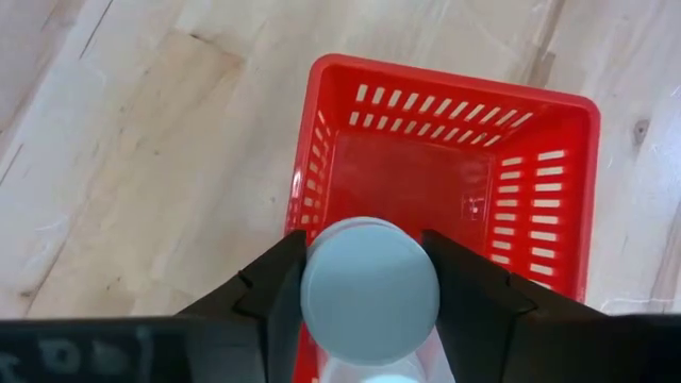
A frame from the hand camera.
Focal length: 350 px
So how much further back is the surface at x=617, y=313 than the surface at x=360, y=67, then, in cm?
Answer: 5.0 centimeters
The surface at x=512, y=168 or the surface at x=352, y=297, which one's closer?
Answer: the surface at x=352, y=297
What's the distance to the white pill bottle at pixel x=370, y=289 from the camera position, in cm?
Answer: 8.7 centimeters
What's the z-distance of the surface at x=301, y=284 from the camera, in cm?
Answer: 8.8 centimeters
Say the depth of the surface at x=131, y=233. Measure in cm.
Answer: 17.9 centimeters
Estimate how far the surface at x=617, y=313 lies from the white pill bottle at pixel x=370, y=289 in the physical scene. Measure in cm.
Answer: 18.2 centimeters
